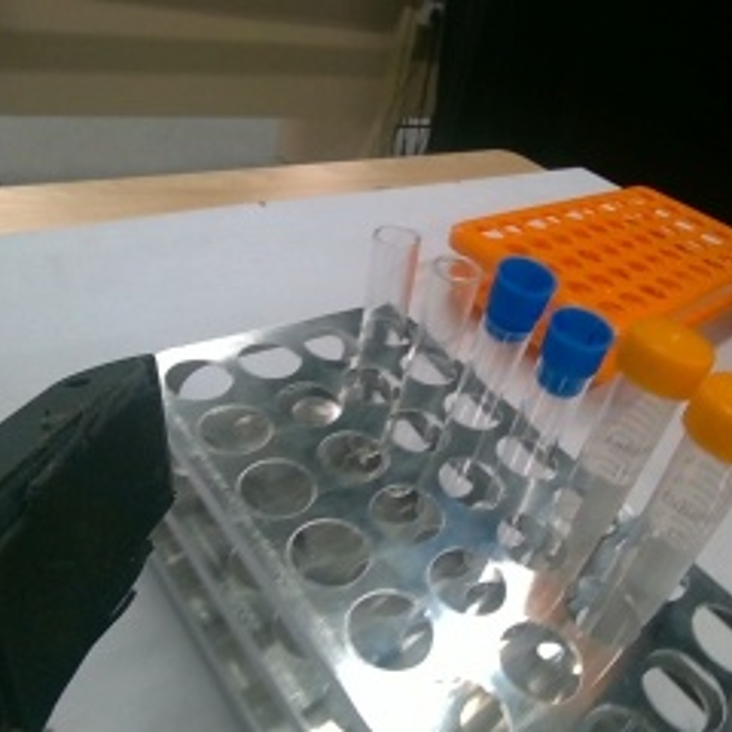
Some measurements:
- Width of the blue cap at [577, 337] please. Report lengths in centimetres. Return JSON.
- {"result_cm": 1.5}
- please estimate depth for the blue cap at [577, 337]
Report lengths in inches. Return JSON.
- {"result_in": 6.3}
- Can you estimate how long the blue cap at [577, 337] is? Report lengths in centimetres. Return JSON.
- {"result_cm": 2.2}
